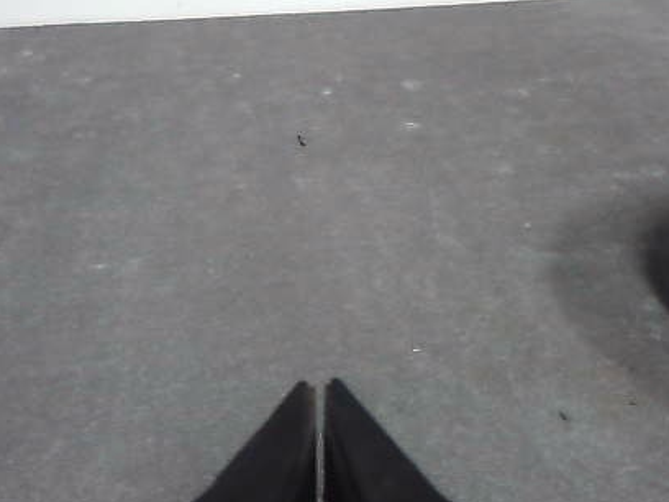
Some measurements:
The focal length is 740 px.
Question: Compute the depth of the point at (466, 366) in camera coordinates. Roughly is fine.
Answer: The range from the camera to the point at (466, 366) is 30 centimeters.

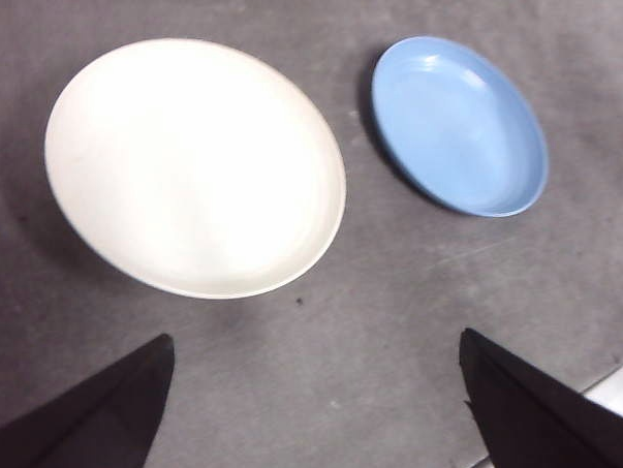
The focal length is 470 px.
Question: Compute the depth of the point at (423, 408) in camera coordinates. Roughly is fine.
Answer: The range from the camera to the point at (423, 408) is 34 centimeters.

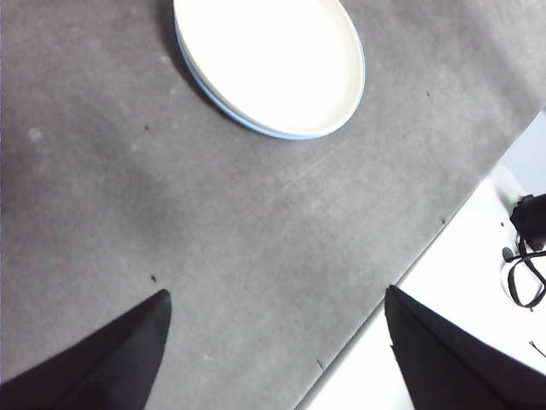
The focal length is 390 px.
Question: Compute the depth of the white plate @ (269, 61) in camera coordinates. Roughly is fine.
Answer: The range from the camera to the white plate @ (269, 61) is 39 centimeters.

